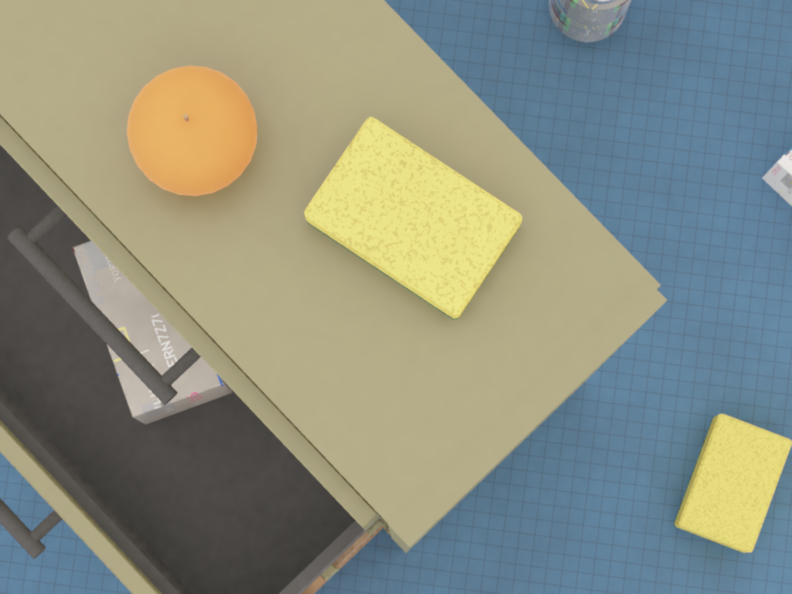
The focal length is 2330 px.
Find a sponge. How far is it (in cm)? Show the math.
Position in the image: (412, 218)
Edges: (334, 166), (490, 269)
Size in pixels = √((490 − 334)² + (269 − 166)²) = 187 px
Physical size ≈ 10.4 cm
Distance = focal length × physical size ÷ size in pixels = 2330 × 10.4 ÷ 187 = 129.6 cm
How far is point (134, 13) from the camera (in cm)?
133.8
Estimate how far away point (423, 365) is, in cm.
131.4
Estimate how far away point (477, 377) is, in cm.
131.3
